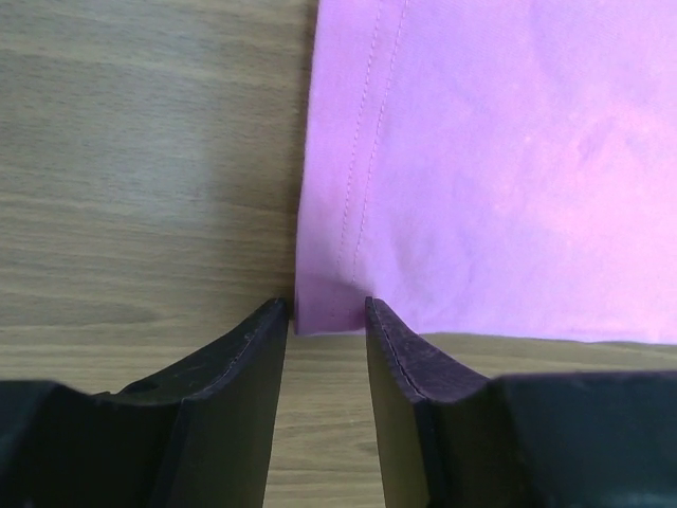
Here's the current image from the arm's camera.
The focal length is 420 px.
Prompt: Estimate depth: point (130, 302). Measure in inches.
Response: about 5.6in

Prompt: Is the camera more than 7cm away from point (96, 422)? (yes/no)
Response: no

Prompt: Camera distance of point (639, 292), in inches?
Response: about 6.7in

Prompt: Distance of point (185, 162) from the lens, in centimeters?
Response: about 12.4cm

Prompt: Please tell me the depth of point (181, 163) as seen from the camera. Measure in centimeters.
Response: about 12.4cm

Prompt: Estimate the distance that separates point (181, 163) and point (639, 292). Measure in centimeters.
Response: about 18.3cm

